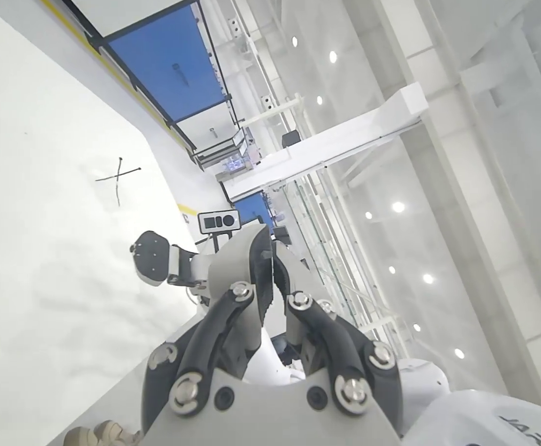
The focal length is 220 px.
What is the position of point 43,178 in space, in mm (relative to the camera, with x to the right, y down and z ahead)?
(-307, -60, 296)

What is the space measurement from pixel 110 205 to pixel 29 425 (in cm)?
31.4

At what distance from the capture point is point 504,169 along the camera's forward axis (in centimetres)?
261.4

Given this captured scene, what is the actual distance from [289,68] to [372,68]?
1.814m

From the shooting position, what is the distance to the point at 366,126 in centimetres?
313.9

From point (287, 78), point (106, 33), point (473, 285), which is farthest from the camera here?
point (287, 78)

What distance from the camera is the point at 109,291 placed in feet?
1.030

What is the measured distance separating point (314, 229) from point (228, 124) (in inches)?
109.55

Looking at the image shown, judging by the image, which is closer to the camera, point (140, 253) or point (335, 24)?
point (140, 253)

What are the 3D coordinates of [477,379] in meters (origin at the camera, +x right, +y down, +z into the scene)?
(3.357, 2.551, 3.407)

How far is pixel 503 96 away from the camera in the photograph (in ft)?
8.040

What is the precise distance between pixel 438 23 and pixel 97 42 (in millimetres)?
3771

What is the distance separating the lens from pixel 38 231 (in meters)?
0.258

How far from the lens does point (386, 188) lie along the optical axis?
3.881 metres

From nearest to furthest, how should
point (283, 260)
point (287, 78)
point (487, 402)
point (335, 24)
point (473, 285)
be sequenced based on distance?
point (283, 260), point (487, 402), point (473, 285), point (335, 24), point (287, 78)

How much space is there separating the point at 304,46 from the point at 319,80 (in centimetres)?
70.8

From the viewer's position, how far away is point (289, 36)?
177.61 inches

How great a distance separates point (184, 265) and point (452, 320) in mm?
4722

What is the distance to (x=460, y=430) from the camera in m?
0.234

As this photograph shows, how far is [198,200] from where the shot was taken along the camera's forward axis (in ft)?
8.302

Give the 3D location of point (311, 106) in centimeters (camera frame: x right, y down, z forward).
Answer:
(81.5, -230.2, 448.5)

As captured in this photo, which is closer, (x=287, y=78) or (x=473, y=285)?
(x=473, y=285)

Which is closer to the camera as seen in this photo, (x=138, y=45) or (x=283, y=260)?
(x=283, y=260)
